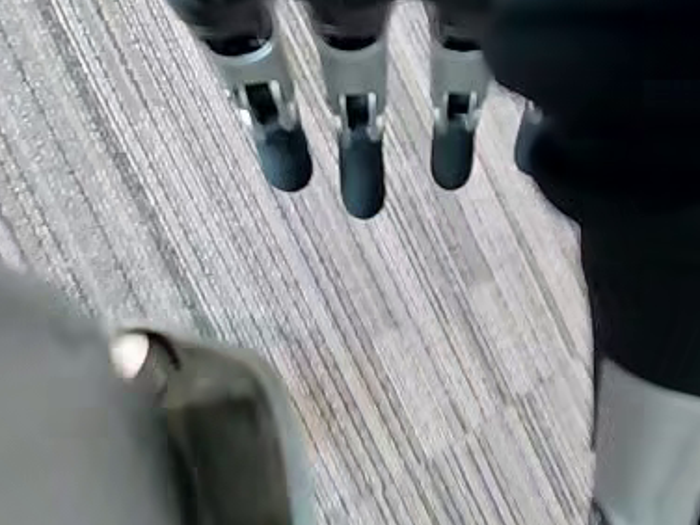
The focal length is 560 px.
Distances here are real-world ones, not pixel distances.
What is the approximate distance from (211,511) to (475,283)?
1.216 ft

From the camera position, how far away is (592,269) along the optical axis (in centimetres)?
5.9

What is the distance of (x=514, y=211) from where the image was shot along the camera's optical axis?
0.521 meters

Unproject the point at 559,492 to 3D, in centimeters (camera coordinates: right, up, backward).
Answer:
(18.2, -20.0, -45.7)

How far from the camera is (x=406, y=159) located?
489mm

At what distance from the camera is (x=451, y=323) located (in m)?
0.460

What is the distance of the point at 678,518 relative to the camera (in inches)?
2.36

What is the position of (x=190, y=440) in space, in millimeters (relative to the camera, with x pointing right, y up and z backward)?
(-38, -44, -142)

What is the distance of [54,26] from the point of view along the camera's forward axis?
398mm

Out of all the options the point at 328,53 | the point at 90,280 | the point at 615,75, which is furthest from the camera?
the point at 90,280

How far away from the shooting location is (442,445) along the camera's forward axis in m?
0.426

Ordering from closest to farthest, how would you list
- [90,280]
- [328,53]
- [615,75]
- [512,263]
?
[615,75], [328,53], [90,280], [512,263]

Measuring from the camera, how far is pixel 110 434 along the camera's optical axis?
0.132 metres

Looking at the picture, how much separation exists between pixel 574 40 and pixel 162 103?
40.0 centimetres

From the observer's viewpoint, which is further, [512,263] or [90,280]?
[512,263]

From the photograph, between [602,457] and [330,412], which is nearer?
[602,457]

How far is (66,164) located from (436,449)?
31.8 cm

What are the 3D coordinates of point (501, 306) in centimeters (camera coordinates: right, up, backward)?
(13.6, -3.8, -48.5)

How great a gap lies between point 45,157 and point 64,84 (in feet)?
0.167

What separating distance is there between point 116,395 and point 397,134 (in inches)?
15.42

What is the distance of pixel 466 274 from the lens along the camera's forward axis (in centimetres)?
47.9
